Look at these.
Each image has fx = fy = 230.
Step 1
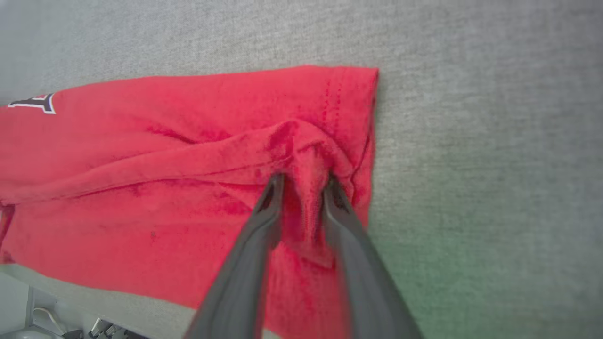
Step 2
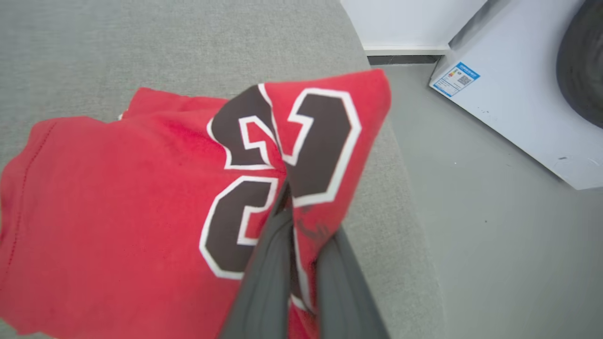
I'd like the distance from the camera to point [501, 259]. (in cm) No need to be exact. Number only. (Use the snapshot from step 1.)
8
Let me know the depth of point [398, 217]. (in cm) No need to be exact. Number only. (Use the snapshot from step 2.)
19
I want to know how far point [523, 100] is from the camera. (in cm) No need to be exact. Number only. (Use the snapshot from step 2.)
62
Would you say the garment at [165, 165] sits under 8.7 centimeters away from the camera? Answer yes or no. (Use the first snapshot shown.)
no
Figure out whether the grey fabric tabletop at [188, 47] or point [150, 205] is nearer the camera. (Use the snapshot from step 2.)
point [150, 205]
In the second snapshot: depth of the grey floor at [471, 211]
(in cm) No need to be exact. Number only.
63
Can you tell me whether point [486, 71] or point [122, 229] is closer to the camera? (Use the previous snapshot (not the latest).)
point [486, 71]
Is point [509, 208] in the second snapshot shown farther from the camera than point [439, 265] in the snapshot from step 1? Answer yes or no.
yes
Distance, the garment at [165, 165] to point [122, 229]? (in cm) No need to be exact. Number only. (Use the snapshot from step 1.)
7
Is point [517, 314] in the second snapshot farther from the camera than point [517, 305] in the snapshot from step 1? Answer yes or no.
yes
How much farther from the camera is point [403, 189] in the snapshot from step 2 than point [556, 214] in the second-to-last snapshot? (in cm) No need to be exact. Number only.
12
